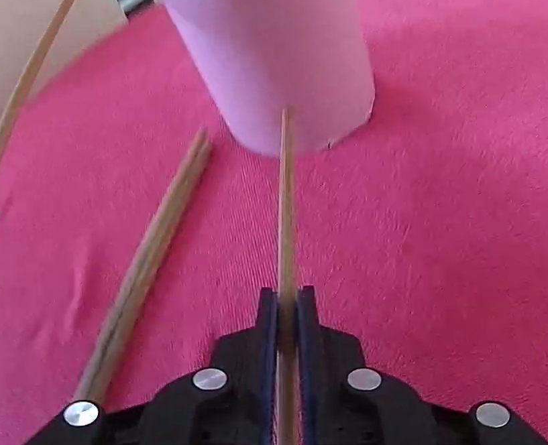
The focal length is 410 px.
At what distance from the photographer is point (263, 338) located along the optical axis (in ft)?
0.296

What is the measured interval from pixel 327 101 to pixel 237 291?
3.52 inches

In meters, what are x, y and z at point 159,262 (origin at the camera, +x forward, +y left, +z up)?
(0.177, 0.050, -0.018)

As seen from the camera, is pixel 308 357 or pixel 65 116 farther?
pixel 65 116

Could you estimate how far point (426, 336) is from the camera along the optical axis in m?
0.128

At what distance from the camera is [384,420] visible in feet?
0.206

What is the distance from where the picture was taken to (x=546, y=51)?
0.181m

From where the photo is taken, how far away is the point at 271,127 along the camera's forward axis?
7.29 inches

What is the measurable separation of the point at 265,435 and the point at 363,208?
0.373 ft

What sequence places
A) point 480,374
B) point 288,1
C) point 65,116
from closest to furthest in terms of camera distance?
point 480,374 < point 288,1 < point 65,116

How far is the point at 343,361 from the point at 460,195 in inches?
3.96

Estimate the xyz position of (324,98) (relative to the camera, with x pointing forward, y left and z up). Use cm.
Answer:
(17.3, -2.2, 5.4)

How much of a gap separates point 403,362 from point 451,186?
0.244ft

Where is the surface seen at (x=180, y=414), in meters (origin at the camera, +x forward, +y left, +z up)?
(0.066, 0.016, -0.034)

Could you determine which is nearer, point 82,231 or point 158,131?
point 82,231

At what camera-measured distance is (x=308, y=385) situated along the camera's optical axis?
0.077 m

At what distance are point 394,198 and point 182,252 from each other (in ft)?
0.307

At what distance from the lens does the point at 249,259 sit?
0.551 feet

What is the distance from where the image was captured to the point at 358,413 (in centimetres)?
7.0

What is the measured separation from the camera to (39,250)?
0.213 meters

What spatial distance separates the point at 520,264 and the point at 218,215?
0.421 ft

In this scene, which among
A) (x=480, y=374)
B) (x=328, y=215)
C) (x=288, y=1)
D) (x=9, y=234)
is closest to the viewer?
(x=480, y=374)
